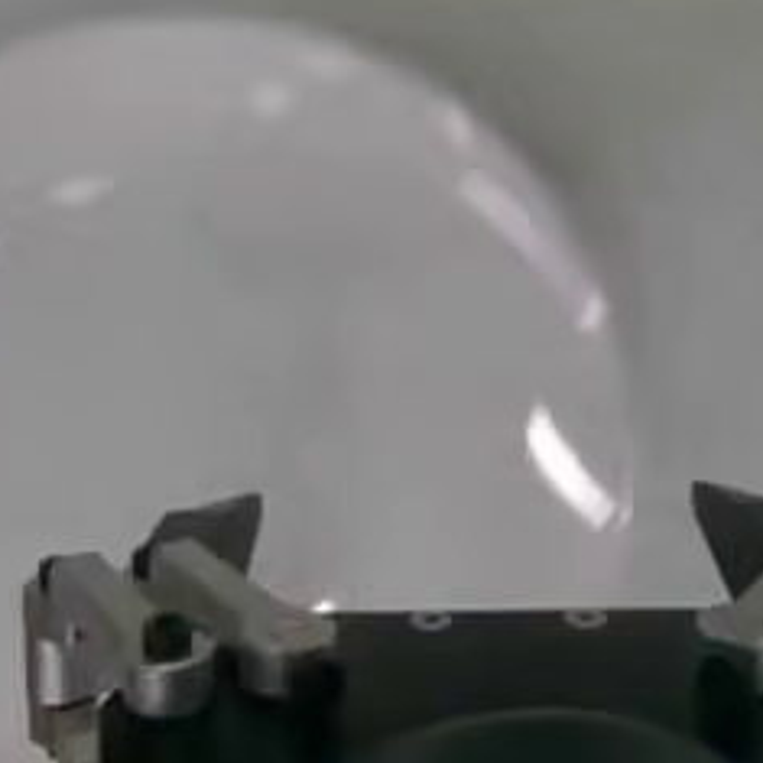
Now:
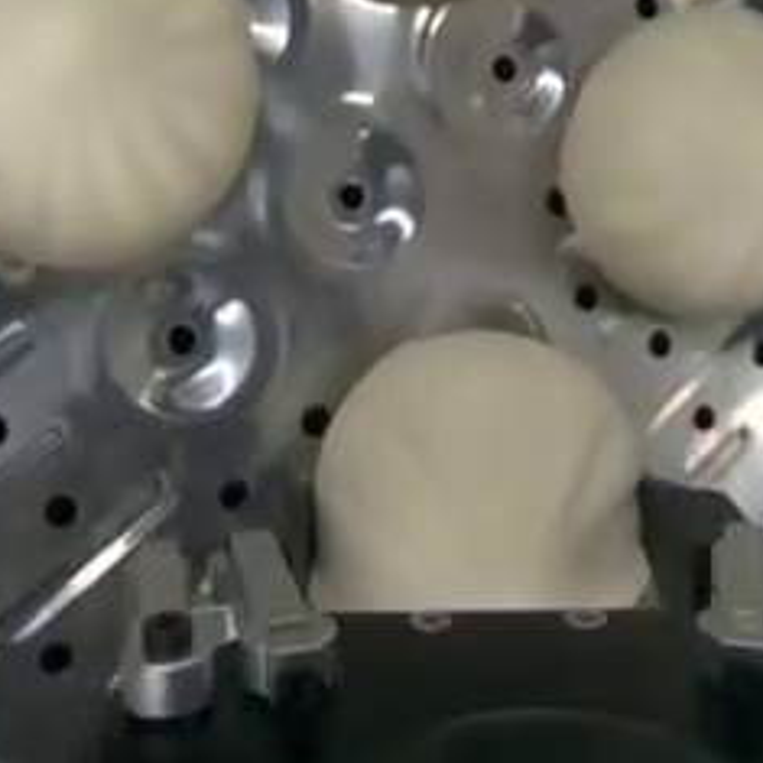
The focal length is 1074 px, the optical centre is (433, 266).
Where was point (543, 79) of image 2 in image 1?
out of view
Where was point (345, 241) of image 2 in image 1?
out of view
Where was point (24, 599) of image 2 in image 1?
out of view
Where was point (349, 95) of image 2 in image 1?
out of view
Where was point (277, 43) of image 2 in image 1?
out of view
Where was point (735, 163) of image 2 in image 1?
out of view
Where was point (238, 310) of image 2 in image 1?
out of view
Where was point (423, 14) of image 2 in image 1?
out of view
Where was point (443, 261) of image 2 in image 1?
out of view
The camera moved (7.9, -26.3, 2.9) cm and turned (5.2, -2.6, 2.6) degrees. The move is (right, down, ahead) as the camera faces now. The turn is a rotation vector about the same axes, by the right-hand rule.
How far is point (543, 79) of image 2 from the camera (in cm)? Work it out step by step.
Match in image 1: out of view, so can't triangulate
Estimated depth ≈ 26.7 cm
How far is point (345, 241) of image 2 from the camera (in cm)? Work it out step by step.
Match in image 1: out of view, so can't triangulate
Estimated depth ≈ 25.0 cm
